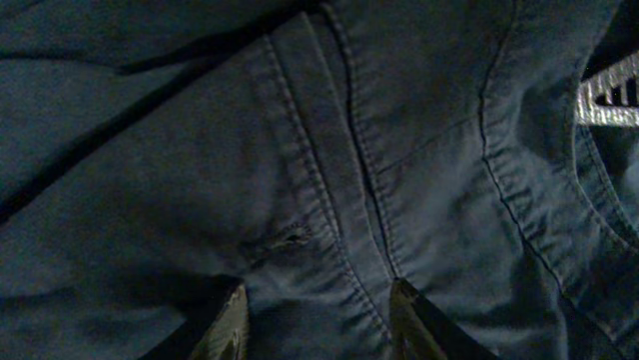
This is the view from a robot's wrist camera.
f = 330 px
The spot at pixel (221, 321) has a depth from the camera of 7.2 cm.
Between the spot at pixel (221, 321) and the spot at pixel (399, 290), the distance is 4.5 cm.
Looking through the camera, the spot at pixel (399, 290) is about 8.4 cm away.
